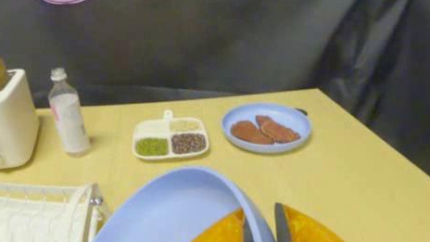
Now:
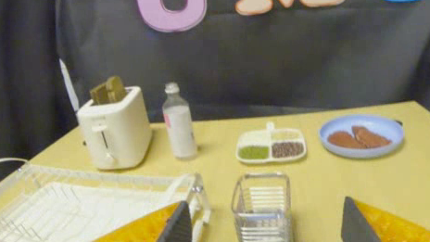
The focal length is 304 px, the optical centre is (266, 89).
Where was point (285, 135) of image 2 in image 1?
[185, 126]
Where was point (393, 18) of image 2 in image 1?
[303, 3]
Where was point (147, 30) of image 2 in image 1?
[36, 1]
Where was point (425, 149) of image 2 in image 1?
[334, 144]
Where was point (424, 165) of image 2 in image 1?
[334, 161]
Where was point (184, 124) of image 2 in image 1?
[74, 116]
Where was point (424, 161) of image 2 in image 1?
[334, 157]
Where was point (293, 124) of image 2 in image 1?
[192, 112]
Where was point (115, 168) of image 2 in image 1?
[2, 168]
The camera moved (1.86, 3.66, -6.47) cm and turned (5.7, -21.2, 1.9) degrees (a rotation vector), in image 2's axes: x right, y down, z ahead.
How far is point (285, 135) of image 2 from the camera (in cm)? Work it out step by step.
In image 1: (185, 126)
Lens distortion: too large to triangulate
Estimated depth ≈ 74.2 cm
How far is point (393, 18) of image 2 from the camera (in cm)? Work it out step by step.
In image 1: (303, 3)
Lens distortion: too large to triangulate
Estimated depth ≈ 94.4 cm
